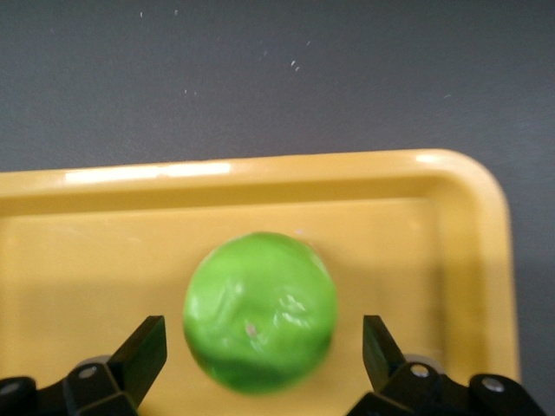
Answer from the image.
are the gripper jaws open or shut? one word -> open
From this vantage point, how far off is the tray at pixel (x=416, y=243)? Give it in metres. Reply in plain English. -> About 0.203 metres from the camera.
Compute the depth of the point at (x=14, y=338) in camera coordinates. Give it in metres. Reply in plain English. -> It's about 0.212 metres away.
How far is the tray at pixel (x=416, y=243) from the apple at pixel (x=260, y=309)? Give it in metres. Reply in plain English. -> Roughly 0.113 metres.
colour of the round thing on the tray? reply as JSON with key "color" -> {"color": "green"}
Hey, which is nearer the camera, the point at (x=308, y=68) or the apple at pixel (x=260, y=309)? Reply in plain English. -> the apple at pixel (x=260, y=309)
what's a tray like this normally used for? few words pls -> holding or carrying items
